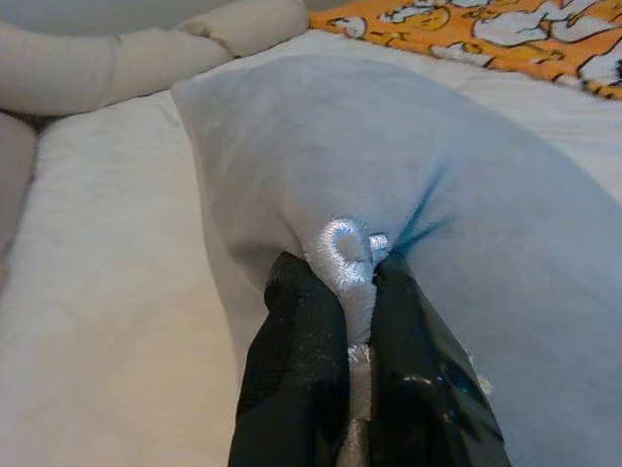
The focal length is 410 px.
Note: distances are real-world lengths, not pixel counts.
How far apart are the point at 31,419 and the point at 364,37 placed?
33.56 inches

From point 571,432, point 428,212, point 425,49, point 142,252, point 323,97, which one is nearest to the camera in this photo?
point 571,432

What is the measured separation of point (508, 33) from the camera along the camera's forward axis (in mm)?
716

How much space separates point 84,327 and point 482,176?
37.5 cm

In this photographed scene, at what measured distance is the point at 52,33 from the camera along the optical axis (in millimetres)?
879

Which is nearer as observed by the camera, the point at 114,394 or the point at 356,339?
the point at 356,339

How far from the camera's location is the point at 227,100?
0.734ft

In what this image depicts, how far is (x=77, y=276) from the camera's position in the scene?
440 millimetres

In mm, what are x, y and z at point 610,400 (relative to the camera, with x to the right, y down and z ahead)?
(64, 36, 88)

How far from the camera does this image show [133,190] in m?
0.562

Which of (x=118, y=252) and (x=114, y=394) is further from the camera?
(x=118, y=252)

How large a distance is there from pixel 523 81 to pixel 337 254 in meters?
0.632

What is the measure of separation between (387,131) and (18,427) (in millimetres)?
345

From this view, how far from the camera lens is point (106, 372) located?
32.9 cm

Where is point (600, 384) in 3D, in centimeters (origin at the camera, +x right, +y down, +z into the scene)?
(6.3, 3.3, 9.0)

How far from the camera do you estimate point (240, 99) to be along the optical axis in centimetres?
21.3

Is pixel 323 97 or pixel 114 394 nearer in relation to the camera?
pixel 323 97

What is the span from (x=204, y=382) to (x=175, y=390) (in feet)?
0.070

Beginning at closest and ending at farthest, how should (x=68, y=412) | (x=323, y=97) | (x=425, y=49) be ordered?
(x=323, y=97) → (x=68, y=412) → (x=425, y=49)

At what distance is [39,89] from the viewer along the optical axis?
817 millimetres

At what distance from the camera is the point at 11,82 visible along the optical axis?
79.8 cm

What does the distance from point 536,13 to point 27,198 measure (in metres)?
0.916

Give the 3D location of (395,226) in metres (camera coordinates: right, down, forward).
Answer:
(0.019, -0.001, 0.090)
